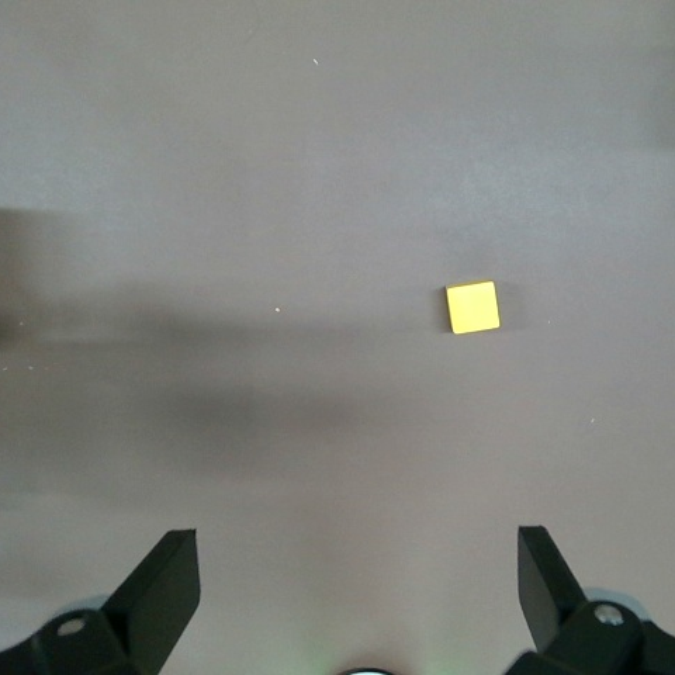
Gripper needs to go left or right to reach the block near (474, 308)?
From what I can see, right.
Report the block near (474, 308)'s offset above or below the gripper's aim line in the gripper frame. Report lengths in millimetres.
That's 44 mm up, gripper frame.
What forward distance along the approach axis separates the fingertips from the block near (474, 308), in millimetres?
About 416 mm.
